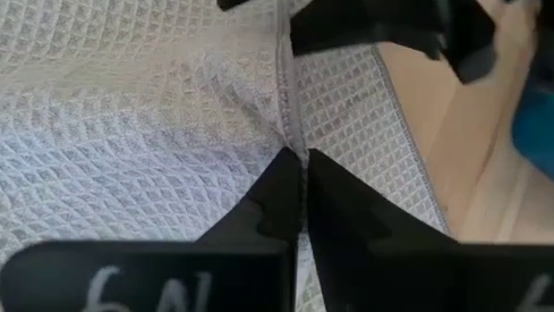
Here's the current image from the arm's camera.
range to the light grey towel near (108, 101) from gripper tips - 0.097 meters.
